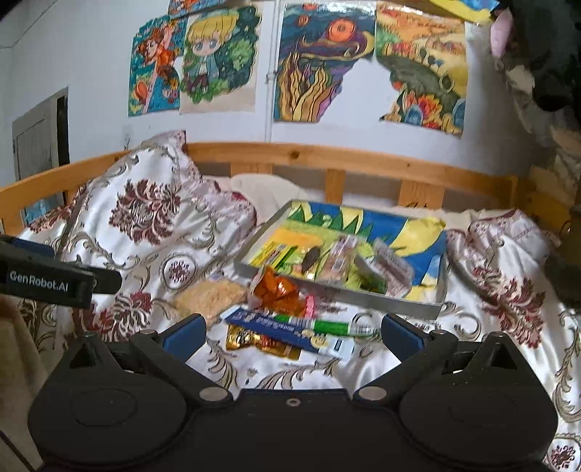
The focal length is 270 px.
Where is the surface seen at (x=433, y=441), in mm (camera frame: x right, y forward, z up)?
(26, 37, -36)

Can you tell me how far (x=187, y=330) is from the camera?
0.106 meters

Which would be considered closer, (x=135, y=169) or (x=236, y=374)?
(x=236, y=374)

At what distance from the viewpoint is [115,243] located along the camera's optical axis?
1.309ft

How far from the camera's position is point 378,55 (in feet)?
1.788

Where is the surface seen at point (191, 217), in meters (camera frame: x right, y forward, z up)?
(-0.216, 0.548, 0.070)

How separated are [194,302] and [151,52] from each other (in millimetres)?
871

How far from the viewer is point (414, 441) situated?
1.53 inches

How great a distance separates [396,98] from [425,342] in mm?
695

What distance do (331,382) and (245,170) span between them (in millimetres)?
578

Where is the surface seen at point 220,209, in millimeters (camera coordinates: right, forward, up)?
(-161, 580, 90)

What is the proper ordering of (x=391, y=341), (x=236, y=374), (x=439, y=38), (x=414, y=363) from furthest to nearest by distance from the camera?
(x=439, y=38)
(x=236, y=374)
(x=391, y=341)
(x=414, y=363)

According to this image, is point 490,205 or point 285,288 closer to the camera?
point 285,288

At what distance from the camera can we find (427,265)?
1.462 ft

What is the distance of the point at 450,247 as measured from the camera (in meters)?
0.450

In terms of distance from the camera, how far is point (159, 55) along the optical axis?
2.121 ft

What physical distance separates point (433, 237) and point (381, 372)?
0.341 metres

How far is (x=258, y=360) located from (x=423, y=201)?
0.552 meters

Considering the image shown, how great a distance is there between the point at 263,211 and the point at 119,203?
0.329 meters

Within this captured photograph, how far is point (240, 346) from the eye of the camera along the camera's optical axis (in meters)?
0.316

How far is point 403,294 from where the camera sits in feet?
1.269

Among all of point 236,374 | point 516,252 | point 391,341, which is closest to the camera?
point 391,341
